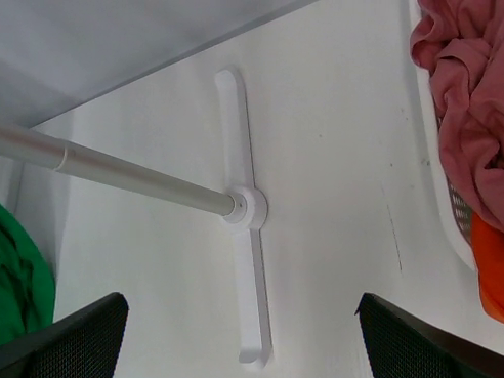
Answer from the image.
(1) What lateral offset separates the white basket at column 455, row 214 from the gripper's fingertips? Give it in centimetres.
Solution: right: 16.1 cm
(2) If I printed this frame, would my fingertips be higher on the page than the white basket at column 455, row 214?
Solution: no
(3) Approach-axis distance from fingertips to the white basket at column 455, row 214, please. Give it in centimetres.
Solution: approximately 13.2 cm
